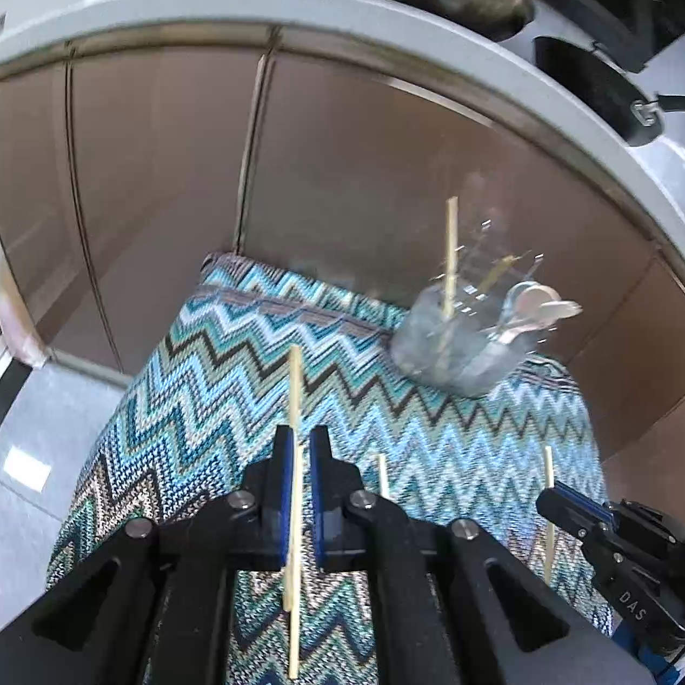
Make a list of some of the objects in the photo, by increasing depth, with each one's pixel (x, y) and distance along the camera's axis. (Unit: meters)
- white spoon: [544, 316]; 0.242 m
- white spoon: [521, 300]; 0.277 m
- clear plastic container: [462, 354]; 0.300 m

